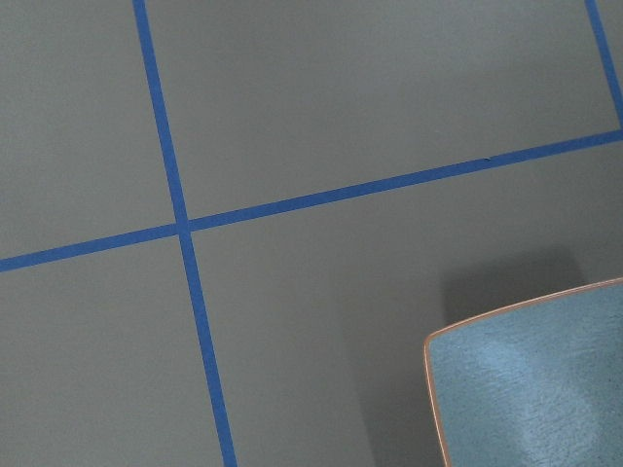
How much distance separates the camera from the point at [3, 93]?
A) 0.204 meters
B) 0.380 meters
B)
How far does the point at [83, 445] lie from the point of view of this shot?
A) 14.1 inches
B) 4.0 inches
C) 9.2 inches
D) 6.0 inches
A)
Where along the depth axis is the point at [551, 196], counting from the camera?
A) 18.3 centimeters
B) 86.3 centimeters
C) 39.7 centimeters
C)
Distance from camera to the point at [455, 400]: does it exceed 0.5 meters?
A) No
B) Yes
A)
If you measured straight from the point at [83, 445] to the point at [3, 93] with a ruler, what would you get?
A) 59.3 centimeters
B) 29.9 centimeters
B)
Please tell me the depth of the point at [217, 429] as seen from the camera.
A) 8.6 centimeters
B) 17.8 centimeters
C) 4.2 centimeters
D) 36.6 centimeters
D)
